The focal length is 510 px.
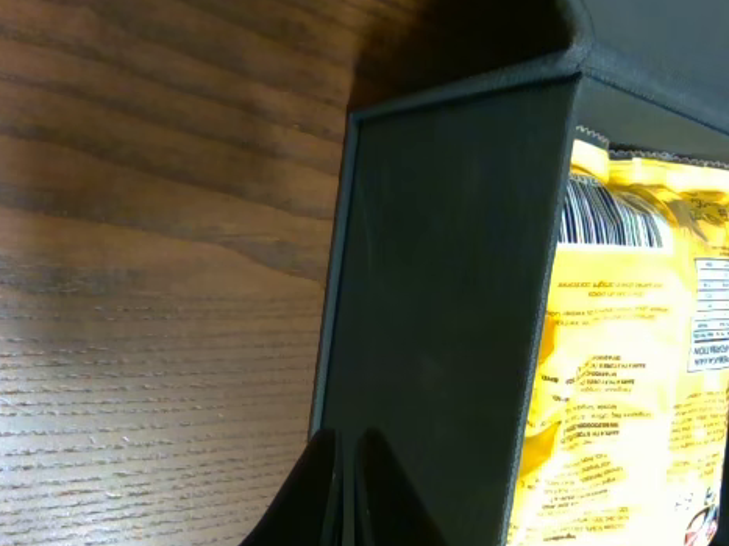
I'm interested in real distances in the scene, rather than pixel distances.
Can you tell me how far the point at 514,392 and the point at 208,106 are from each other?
107mm

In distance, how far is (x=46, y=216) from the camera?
0.397 ft

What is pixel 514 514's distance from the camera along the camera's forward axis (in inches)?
4.58

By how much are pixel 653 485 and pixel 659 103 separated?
0.10 meters

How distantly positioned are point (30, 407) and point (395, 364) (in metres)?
0.10

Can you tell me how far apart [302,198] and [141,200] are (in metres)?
0.05

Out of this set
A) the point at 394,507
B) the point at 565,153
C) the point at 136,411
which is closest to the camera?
the point at 394,507

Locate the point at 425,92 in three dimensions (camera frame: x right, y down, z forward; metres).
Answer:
(0.015, -0.046, 0.129)

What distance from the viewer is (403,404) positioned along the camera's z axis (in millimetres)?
132

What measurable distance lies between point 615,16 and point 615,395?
84 mm

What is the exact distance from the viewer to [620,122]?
0.396 feet

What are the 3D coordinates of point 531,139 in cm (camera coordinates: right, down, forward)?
(3.3, -2.6, 10.0)

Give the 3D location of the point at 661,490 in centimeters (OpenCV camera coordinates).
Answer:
(7.9, 5.8, 13.7)

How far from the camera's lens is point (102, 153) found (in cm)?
12.6

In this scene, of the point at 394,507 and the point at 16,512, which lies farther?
the point at 16,512

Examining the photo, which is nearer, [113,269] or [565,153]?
[565,153]

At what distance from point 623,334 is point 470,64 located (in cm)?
11.0

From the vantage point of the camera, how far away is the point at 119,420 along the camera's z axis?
138mm

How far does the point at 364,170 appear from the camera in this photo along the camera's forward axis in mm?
155

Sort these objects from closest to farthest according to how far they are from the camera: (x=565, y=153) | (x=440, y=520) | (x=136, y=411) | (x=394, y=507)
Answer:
1. (x=394, y=507)
2. (x=565, y=153)
3. (x=440, y=520)
4. (x=136, y=411)

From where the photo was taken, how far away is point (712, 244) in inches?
5.51

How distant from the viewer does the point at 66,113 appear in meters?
0.12

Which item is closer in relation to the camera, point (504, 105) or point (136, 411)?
point (504, 105)
